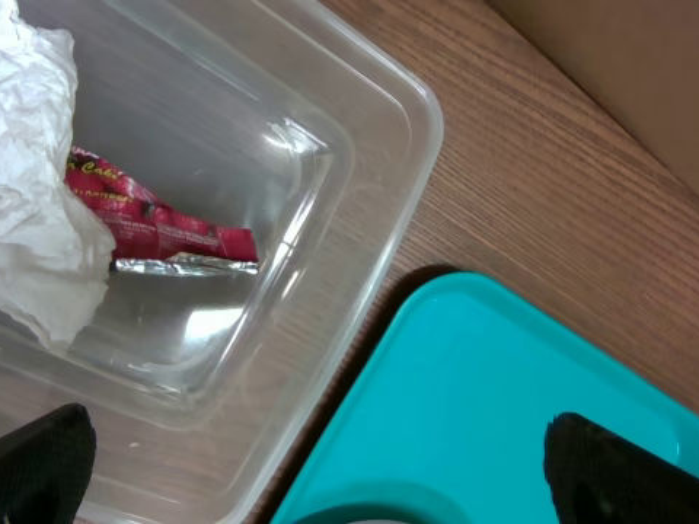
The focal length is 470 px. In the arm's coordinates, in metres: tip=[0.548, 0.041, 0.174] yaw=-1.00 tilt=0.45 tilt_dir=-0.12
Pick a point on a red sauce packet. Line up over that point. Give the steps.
Red sauce packet: pixel (169, 245)
Spot straight below the gripper: (228, 289)
Gap right in the image ≈ -0.030 m
Gap up in the image ≈ 0.028 m
Image right, in the arm's axes = (cos(yaw), sin(yaw)) = (cos(-1.00), sin(-1.00)) = (0.540, -0.841)
Image up, in the arm's axes = (-sin(yaw), cos(yaw)) = (0.841, 0.540)
Move = gap right × image right + gap up × image up = -0.030 × (0.540, -0.841) + 0.028 × (0.841, 0.540) = (0.007, 0.040) m
New position = tip + move = (0.548, 0.041) + (0.007, 0.040) = (0.555, 0.081) m
Distance to move = √(0.007² + 0.040²) = 0.041 m
Lined up before the move (within 0.02 m)? 0.041 ≥ 0.02, so no
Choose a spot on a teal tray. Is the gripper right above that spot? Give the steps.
Teal tray: pixel (428, 451)
Spot straight below the gripper: (228, 289)
Gap right in the image ≈ 0.128 m
Gap up in the image ≈ -0.114 m
Image right, in the arm's axes = (cos(yaw), sin(yaw)) = (cos(-1.00), sin(-1.00)) = (0.540, -0.841)
Image up, in the arm's axes = (-sin(yaw), cos(yaw)) = (0.841, 0.540)
Move = gap right × image right + gap up × image up = 0.128 × (0.540, -0.841) + (-0.114) × (0.841, 0.540) = (-0.027, -0.169) m
New position = tip + move = (0.548, 0.041) + (-0.027, -0.169) = (0.521, -0.128) m
Distance to move = √((-0.027)² + (-0.169)²) = 0.171 m
Lined up (within 0.02 m)? 0.171 ≥ 0.02, so no
